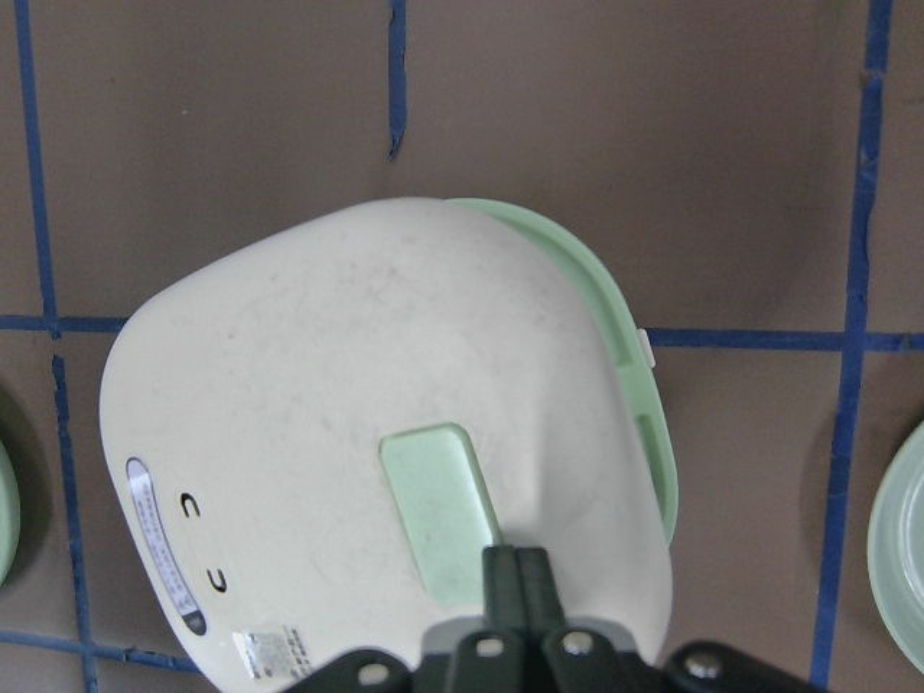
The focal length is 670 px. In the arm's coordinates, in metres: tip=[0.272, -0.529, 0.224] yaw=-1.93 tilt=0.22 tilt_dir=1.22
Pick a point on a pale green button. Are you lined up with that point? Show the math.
Pale green button: pixel (442, 507)
Going straight down, the gripper lands at: (573, 410)
Error right in the image ≈ -0.024 m
Error up in the image ≈ 0.012 m (measured parallel to the ground, though from here the point appears below the landing spot)
Image right, in the arm's axes = (cos(yaw), sin(yaw)) = (cos(-1.93), sin(-1.93)) = (-0.352, -0.936)
Image up, in the arm's axes = (-sin(yaw), cos(yaw)) = (0.936, -0.352)
Move = error right * image right + error up * image up = -0.024 * (-0.352, -0.936) + 0.012 * (0.936, -0.352) = (0.020, 0.018) m
New position = tip + move = (0.272, -0.529) + (0.020, 0.018) = (0.292, -0.511) m
Length of the move = sqrt(0.020^2 + 0.018^2) = 0.027 m
Lined up (within 0.02 m)? 0.027 >= 0.02, so no
